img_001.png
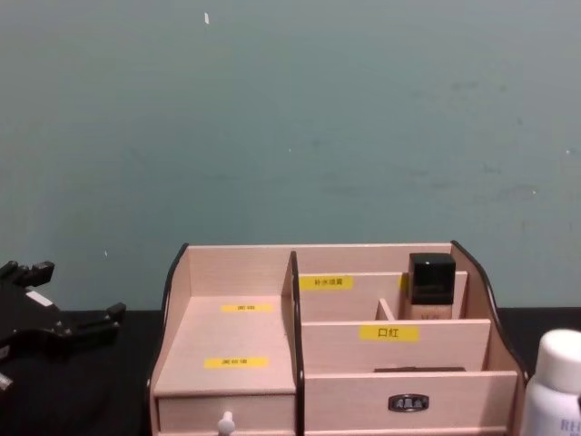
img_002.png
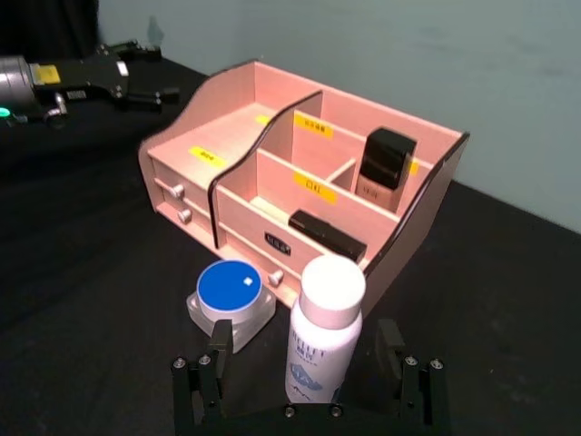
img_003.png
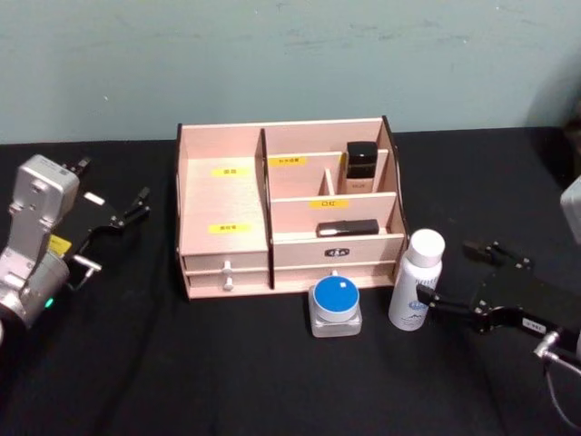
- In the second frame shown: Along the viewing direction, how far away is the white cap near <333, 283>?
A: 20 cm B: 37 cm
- A
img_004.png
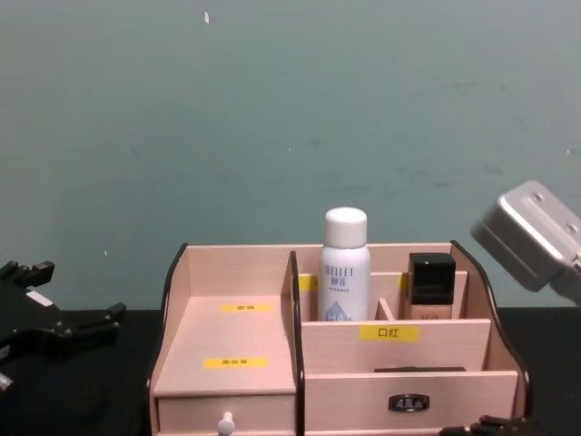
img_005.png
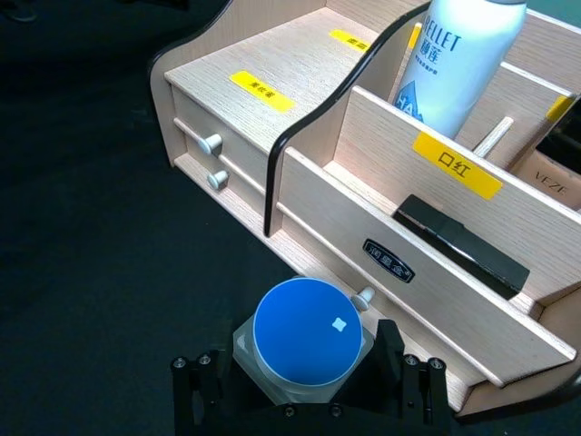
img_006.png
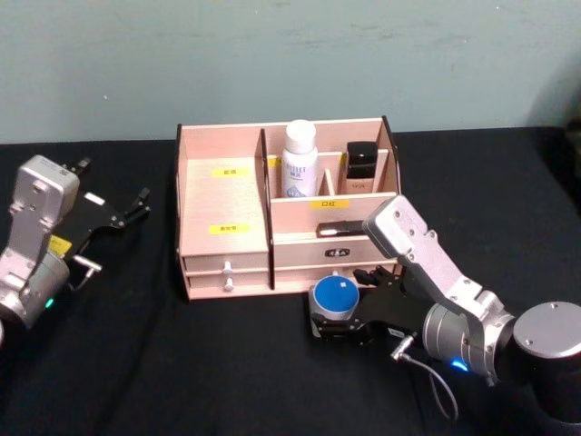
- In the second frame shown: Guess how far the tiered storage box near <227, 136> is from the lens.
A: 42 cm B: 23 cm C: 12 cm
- A
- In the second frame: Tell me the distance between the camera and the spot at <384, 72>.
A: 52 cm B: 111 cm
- A
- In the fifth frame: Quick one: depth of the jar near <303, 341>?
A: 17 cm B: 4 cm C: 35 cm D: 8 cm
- A
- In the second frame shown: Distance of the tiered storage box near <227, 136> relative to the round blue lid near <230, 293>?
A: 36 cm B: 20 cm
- B
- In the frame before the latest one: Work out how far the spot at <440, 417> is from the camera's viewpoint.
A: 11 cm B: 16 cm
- A
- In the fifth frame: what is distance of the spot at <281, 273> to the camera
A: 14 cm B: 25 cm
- B
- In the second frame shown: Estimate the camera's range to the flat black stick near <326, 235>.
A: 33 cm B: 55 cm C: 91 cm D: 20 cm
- A
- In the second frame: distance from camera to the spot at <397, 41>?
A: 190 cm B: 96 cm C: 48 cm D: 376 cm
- C
